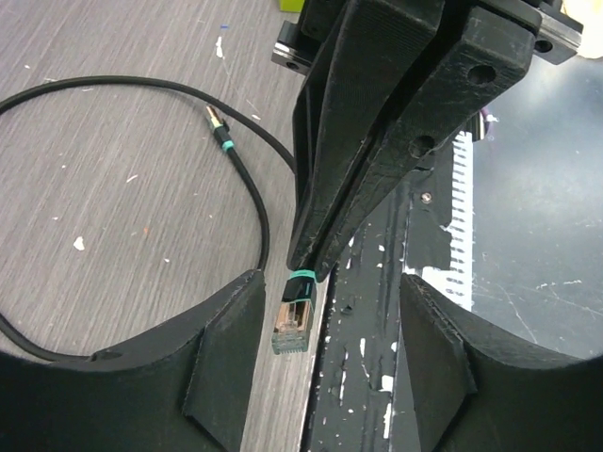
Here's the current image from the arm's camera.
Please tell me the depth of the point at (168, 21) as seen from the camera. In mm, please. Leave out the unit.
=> 417
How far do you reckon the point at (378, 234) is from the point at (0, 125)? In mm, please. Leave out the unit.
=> 319
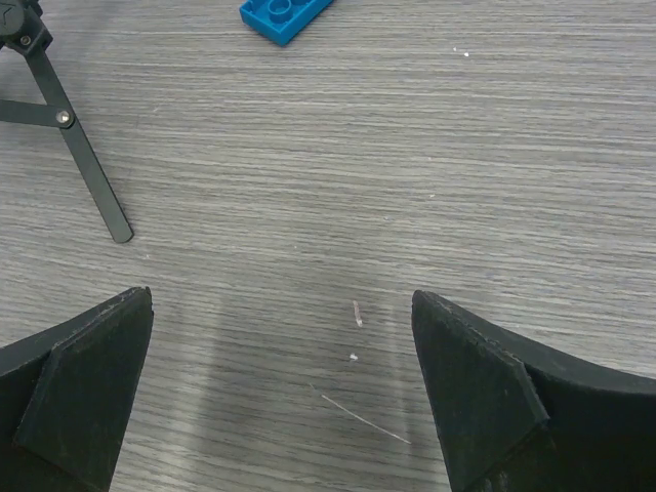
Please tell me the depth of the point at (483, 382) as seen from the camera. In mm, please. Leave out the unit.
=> 101
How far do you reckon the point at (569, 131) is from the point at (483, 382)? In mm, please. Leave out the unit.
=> 155
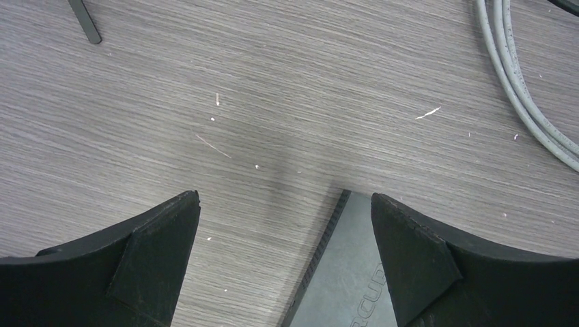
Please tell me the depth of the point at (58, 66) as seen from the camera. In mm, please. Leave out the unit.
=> 249
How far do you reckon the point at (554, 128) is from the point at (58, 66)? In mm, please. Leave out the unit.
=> 422
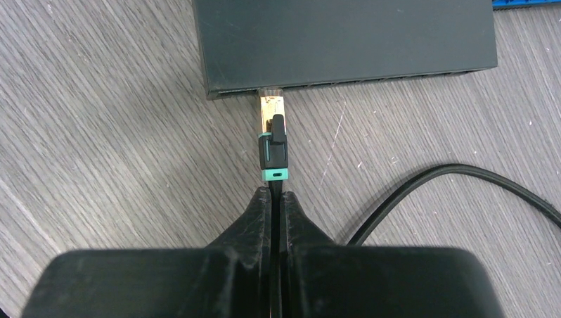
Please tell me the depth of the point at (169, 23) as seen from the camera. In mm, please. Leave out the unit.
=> 142
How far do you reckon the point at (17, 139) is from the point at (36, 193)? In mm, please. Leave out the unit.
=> 24
